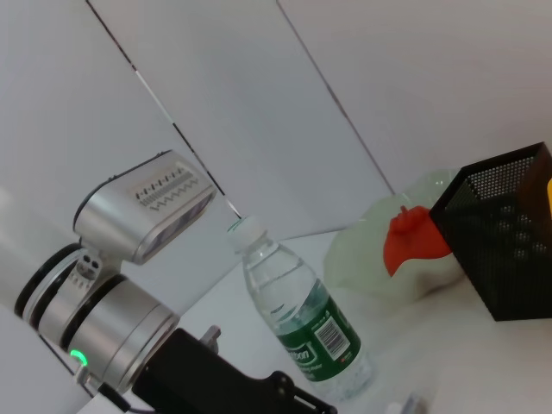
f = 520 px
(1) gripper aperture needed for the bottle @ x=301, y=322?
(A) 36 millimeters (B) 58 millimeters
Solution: B
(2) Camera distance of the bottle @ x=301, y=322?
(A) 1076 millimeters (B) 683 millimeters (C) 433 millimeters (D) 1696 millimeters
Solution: C
